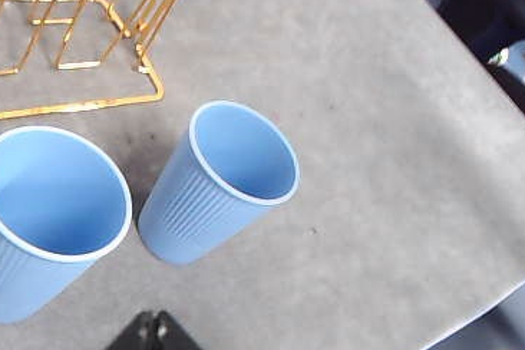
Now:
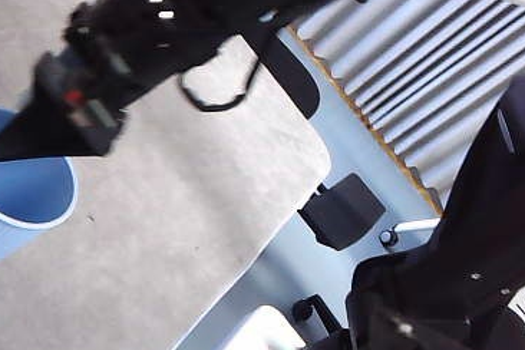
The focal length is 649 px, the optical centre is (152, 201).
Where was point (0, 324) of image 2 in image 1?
[220, 305]
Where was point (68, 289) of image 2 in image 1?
[285, 288]
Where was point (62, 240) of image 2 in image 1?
[283, 244]
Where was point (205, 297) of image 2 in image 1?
[432, 328]
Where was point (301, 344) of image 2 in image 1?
out of view
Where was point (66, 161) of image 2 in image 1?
[291, 151]
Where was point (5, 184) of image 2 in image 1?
[235, 174]
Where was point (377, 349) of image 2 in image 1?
on the gripper
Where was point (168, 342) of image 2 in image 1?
out of view
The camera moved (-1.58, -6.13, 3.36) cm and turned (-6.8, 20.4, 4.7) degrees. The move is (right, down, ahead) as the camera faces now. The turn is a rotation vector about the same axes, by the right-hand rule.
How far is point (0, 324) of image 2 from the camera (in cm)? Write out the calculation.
Same point in image 1: (220, 305)
Lens distortion: small
Corrected for the turn = (220, 305) rotated by (6.8, -20.4, -4.7) degrees = (-9, 232)
Disparity in y = 232 - 324 = -92 px
Pixels from centre = 232 - 201 = 31 px
Depth = (focal length * move down - pixels from centre * move ahead) / disparity = (649 * (-6.13) - 31 * 3.36) / (-92) = (-3978.37 - 104.16) / (-92) = -4082.53 / (-92) = 44.4 cm
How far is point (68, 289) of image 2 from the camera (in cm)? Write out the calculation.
Same point in image 1: (285, 288)
Lens distortion: small
Corrected for the turn = (285, 288) rotated by (6.8, -20.4, -4.7) degrees = (55, 208)
Disparity in y = 208 - 289 = -81 px
Pixels from centre = 208 - 201 = 7 px
Depth = (focal length * move down - pixels from centre * move ahead) / disparity = (649 * (-6.13) - 7 * 3.36) / (-81) = (-3978.37 - 23.52) / (-81) = -4001.89 / (-81) = 49.4 cm
